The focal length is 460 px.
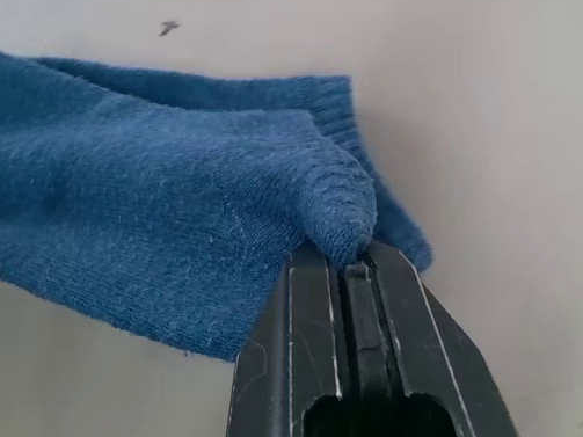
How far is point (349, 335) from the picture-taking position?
6.5 cm

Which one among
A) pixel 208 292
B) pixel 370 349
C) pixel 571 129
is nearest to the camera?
pixel 370 349

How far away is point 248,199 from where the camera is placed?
0.106 m

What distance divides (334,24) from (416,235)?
0.094 meters

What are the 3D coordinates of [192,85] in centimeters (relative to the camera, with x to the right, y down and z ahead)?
(-3.4, -4.6, 15.7)

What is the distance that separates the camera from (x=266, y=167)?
0.341 feet

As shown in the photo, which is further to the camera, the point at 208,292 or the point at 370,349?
the point at 208,292

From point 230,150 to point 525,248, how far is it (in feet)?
0.307

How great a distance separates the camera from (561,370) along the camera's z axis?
5.04 inches

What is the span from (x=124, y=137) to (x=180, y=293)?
1.98 inches

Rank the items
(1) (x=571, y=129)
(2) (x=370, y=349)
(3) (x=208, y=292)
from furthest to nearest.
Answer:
(1) (x=571, y=129) → (3) (x=208, y=292) → (2) (x=370, y=349)

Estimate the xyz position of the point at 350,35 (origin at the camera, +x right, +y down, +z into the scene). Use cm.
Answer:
(2.3, -7.0, 17.4)

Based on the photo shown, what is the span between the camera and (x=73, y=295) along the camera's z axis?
118mm

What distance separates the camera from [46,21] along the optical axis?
0.690ft

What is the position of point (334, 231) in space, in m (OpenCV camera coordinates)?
(0.008, 0.002, 0.082)

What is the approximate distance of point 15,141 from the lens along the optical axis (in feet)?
0.461

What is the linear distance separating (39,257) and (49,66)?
83mm

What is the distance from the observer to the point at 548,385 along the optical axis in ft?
0.418

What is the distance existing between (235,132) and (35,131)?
7.0cm

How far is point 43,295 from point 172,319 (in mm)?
41

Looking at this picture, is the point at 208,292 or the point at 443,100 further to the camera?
the point at 443,100

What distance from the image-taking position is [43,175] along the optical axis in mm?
131
